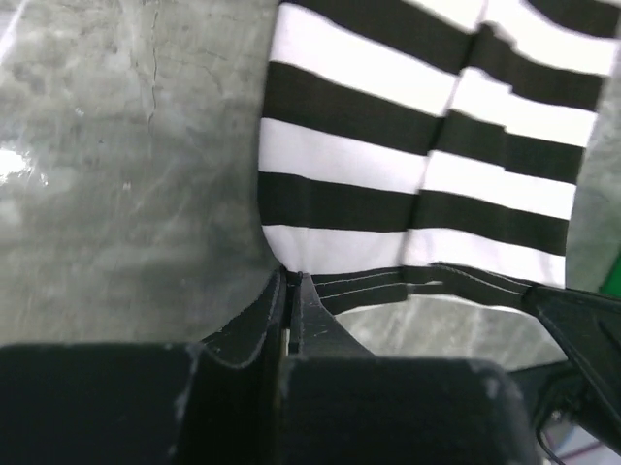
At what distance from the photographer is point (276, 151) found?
148mm

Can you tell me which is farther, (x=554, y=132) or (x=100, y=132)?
(x=554, y=132)

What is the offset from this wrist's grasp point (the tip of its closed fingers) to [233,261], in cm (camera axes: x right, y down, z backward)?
(-2.6, -0.7, -1.1)

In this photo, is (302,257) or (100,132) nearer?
(100,132)

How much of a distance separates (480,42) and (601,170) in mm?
184

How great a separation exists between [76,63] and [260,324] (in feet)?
0.308

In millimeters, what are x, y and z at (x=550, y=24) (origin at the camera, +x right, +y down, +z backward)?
(117, -102, -181)

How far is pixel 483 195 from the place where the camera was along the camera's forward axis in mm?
198

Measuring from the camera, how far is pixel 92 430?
2.9 centimetres

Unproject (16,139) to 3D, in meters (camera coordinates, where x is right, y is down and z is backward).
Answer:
(-0.086, -0.028, -0.111)

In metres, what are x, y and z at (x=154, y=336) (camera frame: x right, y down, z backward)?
(-0.064, 0.042, -0.156)

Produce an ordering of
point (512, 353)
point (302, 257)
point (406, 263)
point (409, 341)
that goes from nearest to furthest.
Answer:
point (302, 257) < point (406, 263) < point (409, 341) < point (512, 353)

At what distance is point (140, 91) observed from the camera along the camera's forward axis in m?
0.121

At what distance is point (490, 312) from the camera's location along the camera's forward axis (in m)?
0.278

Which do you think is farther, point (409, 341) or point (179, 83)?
point (409, 341)

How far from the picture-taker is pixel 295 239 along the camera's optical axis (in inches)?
6.30

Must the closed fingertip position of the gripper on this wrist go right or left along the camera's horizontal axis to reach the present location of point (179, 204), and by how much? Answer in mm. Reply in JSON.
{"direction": "left", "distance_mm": 42}

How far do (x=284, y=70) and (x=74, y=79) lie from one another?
0.068 m

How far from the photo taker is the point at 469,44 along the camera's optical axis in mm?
169

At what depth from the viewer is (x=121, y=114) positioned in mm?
121

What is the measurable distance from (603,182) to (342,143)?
0.249 meters

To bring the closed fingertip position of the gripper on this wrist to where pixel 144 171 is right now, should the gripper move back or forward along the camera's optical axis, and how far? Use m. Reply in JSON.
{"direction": "back", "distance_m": 0.019}

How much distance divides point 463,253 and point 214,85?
0.494 feet

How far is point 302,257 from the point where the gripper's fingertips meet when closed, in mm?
17

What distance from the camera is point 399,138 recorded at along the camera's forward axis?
0.557 ft

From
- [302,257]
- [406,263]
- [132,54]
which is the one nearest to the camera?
[132,54]

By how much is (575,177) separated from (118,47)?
0.228 m
